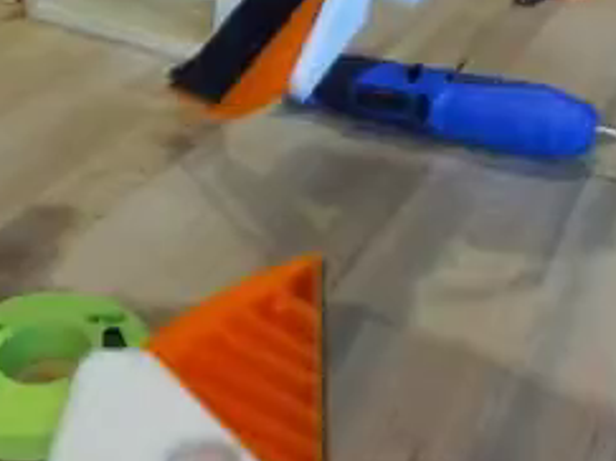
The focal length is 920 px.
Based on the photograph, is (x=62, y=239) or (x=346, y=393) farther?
(x=62, y=239)

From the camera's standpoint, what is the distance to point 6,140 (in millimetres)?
568

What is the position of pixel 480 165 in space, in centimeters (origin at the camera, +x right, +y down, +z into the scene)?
(10.7, -4.0, 57.2)

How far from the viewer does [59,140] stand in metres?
0.571

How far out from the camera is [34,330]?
39.8cm

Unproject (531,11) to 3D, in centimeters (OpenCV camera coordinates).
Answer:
(19.5, -19.2, 80.6)

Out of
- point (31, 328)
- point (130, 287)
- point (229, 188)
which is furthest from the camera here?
point (229, 188)

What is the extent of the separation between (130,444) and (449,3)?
725mm

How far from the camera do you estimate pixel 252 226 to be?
19.83 inches

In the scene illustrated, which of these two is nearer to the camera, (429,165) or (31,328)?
(31,328)

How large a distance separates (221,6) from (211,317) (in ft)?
1.692

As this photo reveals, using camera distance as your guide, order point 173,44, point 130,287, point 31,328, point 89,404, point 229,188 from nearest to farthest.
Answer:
point 89,404, point 31,328, point 130,287, point 229,188, point 173,44

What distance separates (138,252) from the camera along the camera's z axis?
18.84 inches

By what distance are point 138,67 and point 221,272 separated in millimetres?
259

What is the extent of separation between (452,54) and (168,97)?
0.753ft

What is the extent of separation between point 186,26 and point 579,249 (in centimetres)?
33.7

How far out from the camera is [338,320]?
440 mm

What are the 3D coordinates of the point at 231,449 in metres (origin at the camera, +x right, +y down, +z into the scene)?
(-0.011, 0.033, 0.140)

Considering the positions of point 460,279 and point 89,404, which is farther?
point 460,279

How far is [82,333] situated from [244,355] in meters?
0.249

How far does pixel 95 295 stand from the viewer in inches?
17.67

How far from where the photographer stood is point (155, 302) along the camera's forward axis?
0.446 meters

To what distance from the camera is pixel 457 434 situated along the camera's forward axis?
0.384 metres
